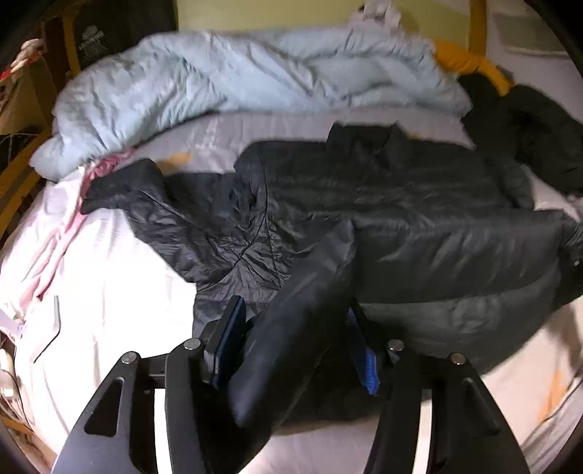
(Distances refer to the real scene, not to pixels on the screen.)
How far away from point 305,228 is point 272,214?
37mm

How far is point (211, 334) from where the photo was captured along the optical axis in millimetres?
82

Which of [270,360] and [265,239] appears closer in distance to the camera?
[270,360]

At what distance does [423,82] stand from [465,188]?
47.9 cm

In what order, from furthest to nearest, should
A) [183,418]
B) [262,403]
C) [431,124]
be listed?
[431,124], [262,403], [183,418]

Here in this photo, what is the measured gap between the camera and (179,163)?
0.403 meters

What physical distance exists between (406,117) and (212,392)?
69.1cm

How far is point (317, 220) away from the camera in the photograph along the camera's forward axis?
226mm

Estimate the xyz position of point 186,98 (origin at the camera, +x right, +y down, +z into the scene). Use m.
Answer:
(-0.277, -0.390, 0.465)

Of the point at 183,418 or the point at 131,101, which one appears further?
the point at 131,101

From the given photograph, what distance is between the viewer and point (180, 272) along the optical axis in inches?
7.99

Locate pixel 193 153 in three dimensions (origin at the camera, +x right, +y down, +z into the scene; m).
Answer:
(-0.207, -0.193, 0.423)

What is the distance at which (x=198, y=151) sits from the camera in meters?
0.427

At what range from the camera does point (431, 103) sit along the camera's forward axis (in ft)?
1.743

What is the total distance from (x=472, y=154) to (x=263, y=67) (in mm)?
511

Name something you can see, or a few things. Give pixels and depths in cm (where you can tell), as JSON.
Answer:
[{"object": "pink cloth", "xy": [73, 218]}, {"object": "light blue duvet", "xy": [237, 76], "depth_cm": 44.2}, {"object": "white bed sheet", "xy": [120, 291], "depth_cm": 22.0}]

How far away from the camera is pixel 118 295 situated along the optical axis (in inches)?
8.54

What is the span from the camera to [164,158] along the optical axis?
0.429 meters
